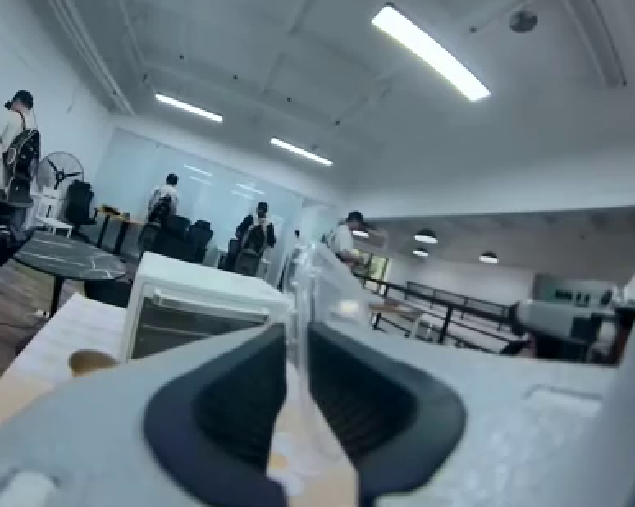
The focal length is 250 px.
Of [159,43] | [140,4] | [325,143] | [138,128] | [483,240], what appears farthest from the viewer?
[483,240]

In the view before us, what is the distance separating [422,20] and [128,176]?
514.7cm

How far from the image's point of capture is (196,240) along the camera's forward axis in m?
4.068

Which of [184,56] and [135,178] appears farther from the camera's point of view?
[135,178]

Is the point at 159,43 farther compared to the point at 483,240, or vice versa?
the point at 483,240

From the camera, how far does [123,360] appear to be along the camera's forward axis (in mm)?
462

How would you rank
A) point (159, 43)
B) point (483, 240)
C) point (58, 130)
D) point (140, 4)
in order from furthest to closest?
point (483, 240) → point (159, 43) → point (58, 130) → point (140, 4)

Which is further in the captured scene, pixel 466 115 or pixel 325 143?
pixel 325 143

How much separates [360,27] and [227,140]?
11.073 ft

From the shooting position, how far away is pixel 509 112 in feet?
8.413

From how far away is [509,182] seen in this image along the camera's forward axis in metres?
2.576

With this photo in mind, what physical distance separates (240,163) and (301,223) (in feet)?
6.093

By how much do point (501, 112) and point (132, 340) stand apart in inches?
166.03

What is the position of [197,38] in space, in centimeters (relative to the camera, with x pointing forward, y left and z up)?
(247.7, 170.2, 308.3)

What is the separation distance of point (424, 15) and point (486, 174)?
2.079 meters

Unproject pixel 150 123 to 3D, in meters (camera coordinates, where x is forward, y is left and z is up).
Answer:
(3.693, 3.240, 2.421)

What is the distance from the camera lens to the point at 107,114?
3.153 meters

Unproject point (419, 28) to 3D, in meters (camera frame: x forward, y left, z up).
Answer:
(1.208, -0.751, 1.464)

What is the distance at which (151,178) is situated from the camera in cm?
387.5

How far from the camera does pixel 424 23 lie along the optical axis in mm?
1789

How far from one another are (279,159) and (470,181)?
3.629 metres

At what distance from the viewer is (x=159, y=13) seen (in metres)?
1.957

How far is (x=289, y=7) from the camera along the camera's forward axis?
1.883 meters
